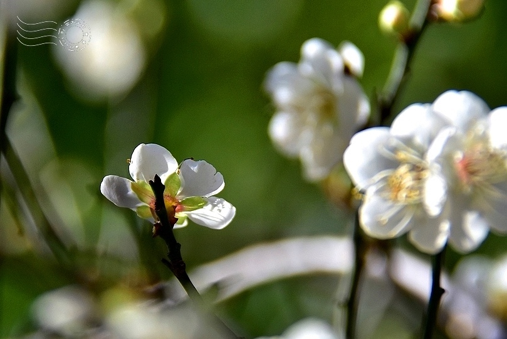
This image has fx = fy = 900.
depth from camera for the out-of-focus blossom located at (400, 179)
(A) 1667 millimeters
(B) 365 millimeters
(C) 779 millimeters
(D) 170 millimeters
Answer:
(D) 170 millimeters
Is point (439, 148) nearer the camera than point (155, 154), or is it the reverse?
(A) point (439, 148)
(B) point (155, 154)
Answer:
(B) point (155, 154)
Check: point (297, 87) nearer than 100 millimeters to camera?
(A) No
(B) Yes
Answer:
(A) No
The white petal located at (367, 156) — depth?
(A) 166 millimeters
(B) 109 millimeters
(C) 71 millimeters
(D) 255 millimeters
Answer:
(A) 166 millimeters
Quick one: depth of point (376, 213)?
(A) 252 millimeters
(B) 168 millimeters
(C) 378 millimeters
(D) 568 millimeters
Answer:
(B) 168 millimeters
